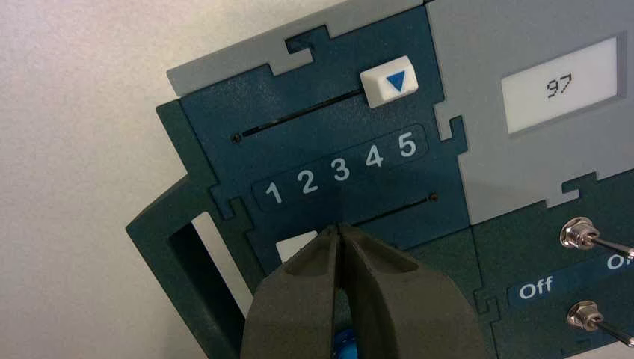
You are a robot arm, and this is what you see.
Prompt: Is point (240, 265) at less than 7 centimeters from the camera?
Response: No

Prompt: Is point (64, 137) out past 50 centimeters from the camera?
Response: No

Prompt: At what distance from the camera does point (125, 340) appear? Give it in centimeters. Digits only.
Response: 26.3

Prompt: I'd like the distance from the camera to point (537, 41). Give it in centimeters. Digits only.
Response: 12.5

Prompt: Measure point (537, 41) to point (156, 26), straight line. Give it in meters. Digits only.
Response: 0.195

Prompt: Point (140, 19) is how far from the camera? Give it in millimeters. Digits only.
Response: 188

